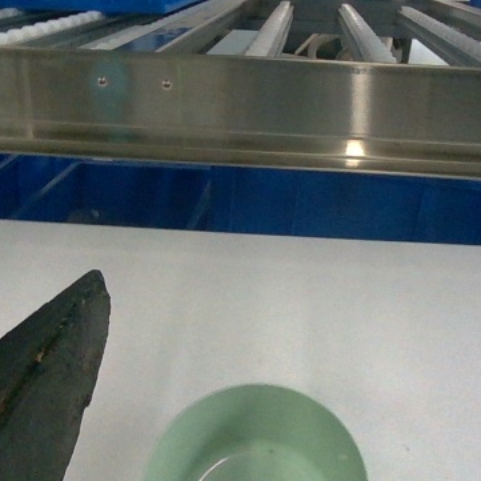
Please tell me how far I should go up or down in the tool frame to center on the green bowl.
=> 23.7 centimeters down
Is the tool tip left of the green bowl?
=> no
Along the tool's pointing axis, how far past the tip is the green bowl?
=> approx. 12.7 centimeters
